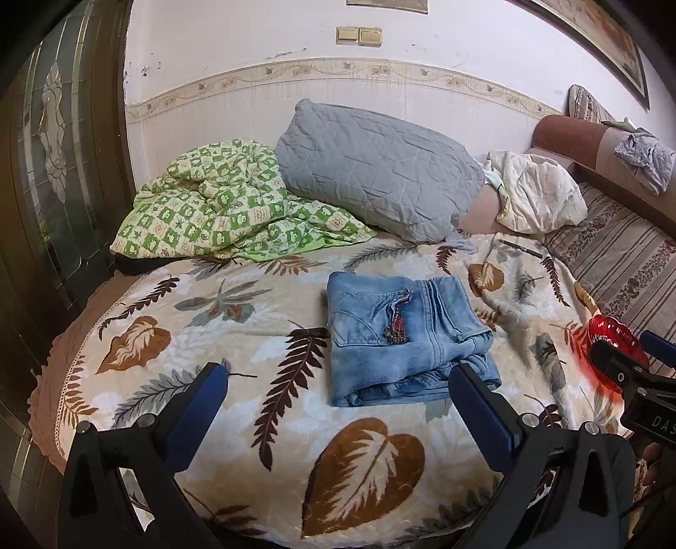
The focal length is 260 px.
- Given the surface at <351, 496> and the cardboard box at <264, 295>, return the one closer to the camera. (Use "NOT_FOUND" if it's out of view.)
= NOT_FOUND
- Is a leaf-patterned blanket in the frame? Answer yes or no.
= Yes.
